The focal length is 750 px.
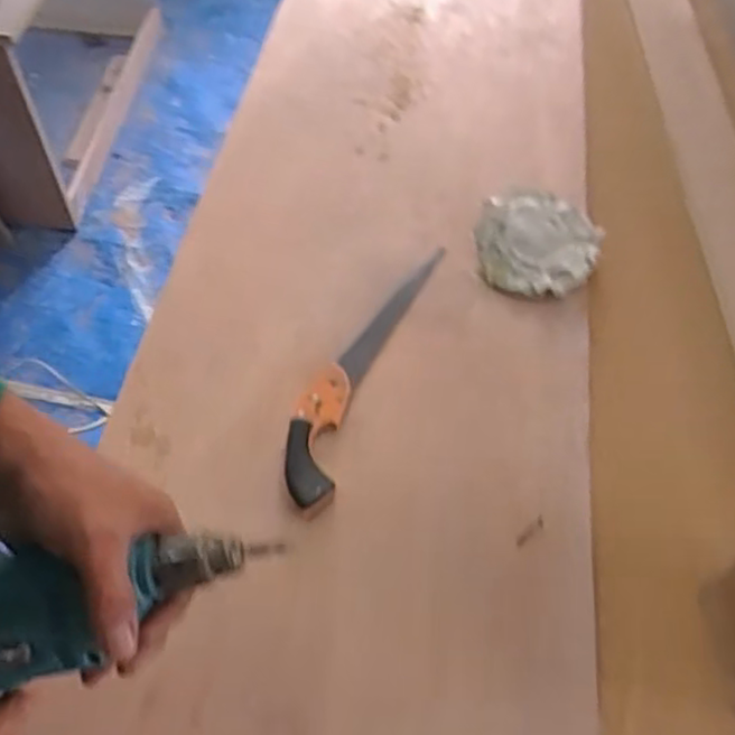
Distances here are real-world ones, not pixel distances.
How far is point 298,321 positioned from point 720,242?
1.732 ft

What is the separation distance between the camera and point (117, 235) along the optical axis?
179.3cm

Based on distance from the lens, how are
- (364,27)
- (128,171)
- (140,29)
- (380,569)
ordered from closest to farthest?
(380,569), (364,27), (128,171), (140,29)

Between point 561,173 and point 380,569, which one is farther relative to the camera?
point 561,173

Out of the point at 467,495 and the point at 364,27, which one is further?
the point at 364,27

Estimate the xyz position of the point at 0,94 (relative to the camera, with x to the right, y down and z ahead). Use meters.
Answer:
(-0.710, -0.528, 1.456)

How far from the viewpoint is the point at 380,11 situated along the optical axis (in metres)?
1.26

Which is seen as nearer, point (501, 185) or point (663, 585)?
point (663, 585)

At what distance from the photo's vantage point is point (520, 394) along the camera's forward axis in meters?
0.81

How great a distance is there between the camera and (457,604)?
2.324 ft

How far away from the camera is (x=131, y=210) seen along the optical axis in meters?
1.87

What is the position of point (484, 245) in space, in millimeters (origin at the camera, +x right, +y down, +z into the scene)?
(147, -152, 934)

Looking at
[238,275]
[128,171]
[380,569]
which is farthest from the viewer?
[128,171]

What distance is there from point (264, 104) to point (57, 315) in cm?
83.7

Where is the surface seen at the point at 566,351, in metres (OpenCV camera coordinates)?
(0.227, -0.019, 0.850)

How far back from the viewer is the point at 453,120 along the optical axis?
1.11 metres

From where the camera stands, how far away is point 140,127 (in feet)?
6.62

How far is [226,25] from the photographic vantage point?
2.34 metres

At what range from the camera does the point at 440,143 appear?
108.4cm

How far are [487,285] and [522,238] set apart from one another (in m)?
0.10

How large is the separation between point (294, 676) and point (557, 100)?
87.1 cm

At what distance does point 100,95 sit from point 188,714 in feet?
6.14

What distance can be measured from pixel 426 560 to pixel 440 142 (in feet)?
2.06
